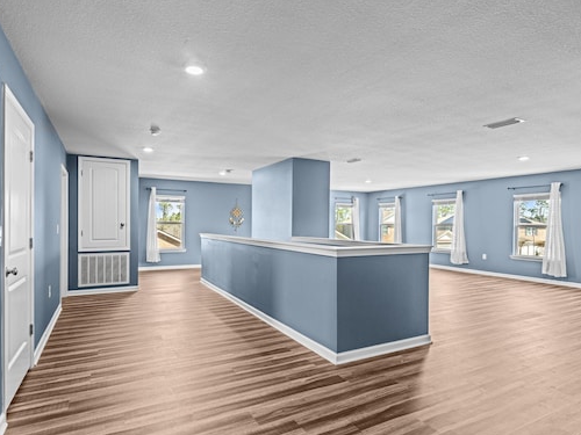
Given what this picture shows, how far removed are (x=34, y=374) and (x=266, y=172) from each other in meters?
5.06

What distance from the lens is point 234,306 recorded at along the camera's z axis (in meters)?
5.12

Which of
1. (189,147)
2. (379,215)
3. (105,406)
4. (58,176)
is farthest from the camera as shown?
(379,215)

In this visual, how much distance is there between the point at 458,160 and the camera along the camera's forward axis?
632cm

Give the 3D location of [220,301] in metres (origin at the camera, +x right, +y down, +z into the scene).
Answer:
(-1.12, 1.32, 5.48)

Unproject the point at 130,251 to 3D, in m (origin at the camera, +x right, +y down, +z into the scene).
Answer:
(-2.85, 0.60, 6.05)

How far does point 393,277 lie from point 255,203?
4.35 meters

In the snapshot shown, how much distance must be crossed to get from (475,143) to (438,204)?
5206 mm

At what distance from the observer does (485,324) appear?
4.52 metres

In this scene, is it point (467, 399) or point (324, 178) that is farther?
point (324, 178)

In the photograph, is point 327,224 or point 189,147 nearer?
point 189,147

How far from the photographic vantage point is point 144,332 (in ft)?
12.4

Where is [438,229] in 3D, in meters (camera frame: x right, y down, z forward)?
(4.02, 0.33, 10.03)

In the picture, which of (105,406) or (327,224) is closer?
(105,406)

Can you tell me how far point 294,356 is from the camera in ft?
10.6

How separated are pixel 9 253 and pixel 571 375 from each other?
4320 millimetres

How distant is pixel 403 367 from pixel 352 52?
2535 mm

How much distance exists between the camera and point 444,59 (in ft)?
8.30

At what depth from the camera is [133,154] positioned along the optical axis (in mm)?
5707

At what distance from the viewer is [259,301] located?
4.57 meters

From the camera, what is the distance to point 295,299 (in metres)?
3.77

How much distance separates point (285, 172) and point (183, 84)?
354 cm

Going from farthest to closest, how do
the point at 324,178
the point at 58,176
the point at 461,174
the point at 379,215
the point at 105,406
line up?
the point at 379,215
the point at 461,174
the point at 324,178
the point at 58,176
the point at 105,406
